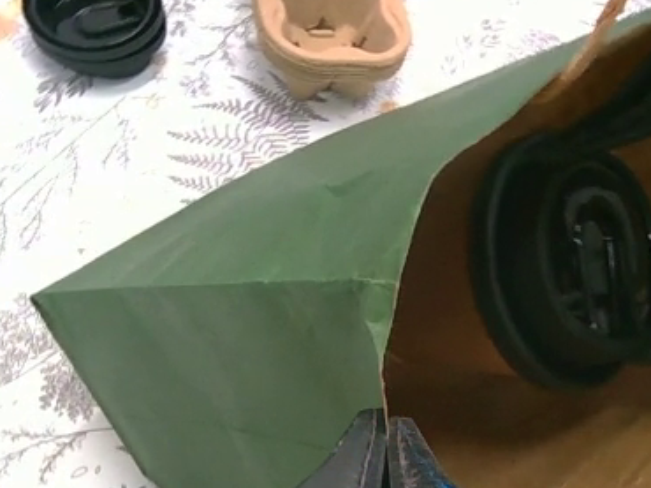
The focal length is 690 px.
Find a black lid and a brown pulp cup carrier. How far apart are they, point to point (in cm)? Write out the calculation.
Black lid: pixel (92, 4), depth ≈ 47.9 cm
Brown pulp cup carrier: pixel (329, 13), depth ≈ 51.5 cm
Difference in the image plane ≈ 16.4 cm
Depth difference = 51.5 - 47.9 = 3.6 cm
Distance = sqrt(difference in the image plane^2 + depth difference^2) = sqrt(16.4^2 + 3.6^2) = 16.8 cm
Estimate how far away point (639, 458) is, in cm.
22.9
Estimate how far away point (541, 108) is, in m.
0.199
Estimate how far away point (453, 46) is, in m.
0.576
